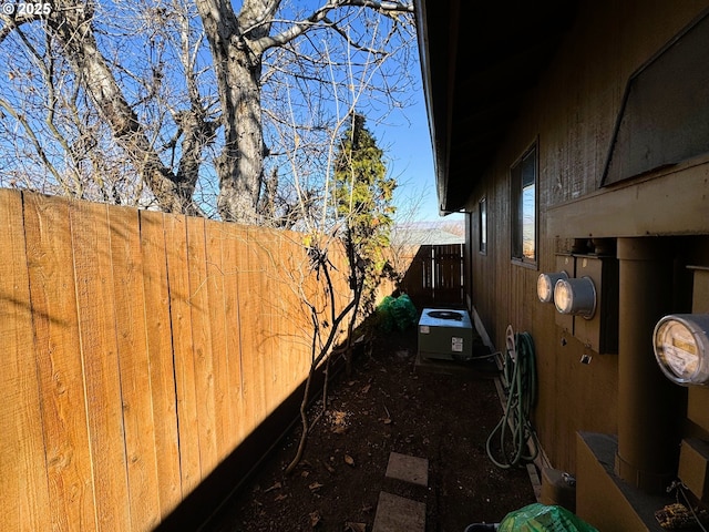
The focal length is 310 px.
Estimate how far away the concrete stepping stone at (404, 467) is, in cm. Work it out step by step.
Edge pixels: (387, 464), (428, 473)
Actual span: about 34.3 cm
Span in pixels = sqrt((428 - 387)^2 + (473 - 464)^2) = 42 px
Distance from the camera = focal length * actual span / span in pixels = 310 * 34.3 / 42 = 253.2 cm
